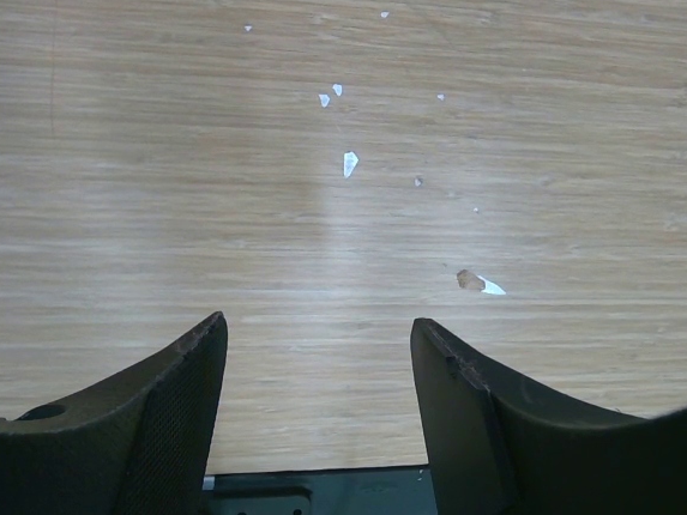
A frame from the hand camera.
A straight line from the surface at [133, 359] to the surface at [451, 231] would be 23 cm long.
The distance between the lens and the surface at [451, 231] is 32 cm.
The distance between the camera and the surface at [40, 514] comes out to 5 cm.
